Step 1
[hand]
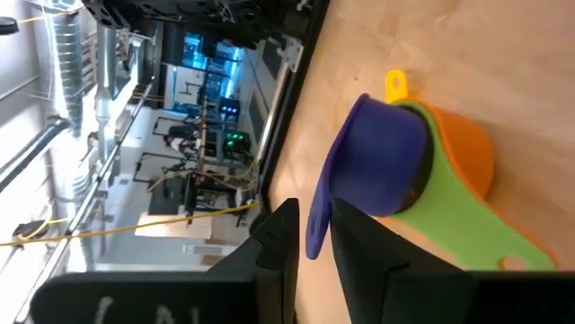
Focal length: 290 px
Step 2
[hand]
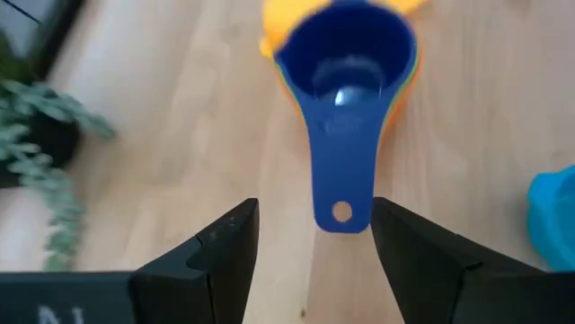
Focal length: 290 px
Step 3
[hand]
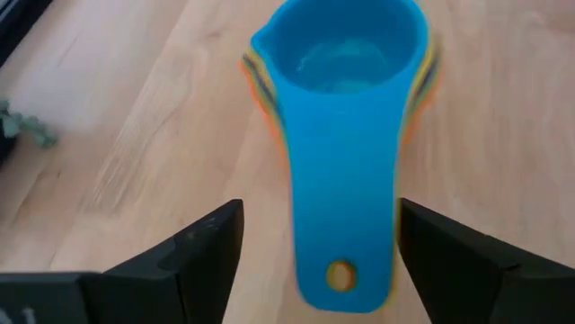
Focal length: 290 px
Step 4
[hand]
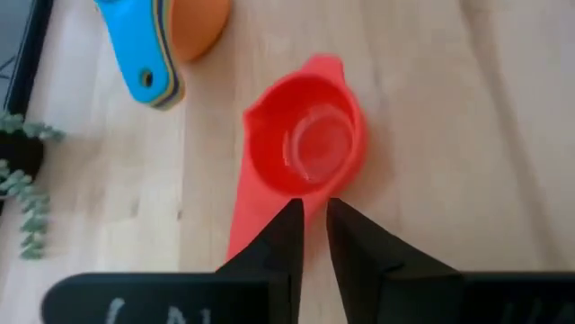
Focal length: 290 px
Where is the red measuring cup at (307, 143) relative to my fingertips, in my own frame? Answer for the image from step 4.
Left 1 mm / up 12 mm / forward 58 mm.
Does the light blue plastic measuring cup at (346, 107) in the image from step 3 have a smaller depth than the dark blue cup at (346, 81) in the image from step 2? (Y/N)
Y.
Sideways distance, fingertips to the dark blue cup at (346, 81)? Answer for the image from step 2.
Right 29 mm.
